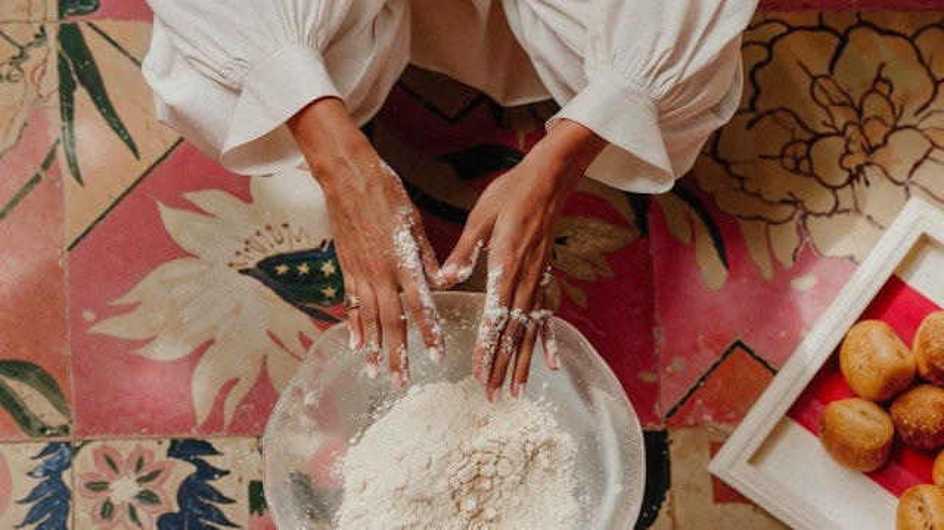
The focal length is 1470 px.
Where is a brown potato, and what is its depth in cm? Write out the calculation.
Pixel: (876, 360)
Opposite edges: (854, 325), (897, 394)
Span in the image = √((897 − 854)² + (394 − 325)²) = 81 px
True span ≈ 6.0 cm
Distance from the camera = focal length × true span / span in the image = 1470 × 6.0 / 81 = 108.9 cm
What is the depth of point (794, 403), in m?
1.13
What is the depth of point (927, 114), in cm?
116.3
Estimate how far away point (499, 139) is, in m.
1.15
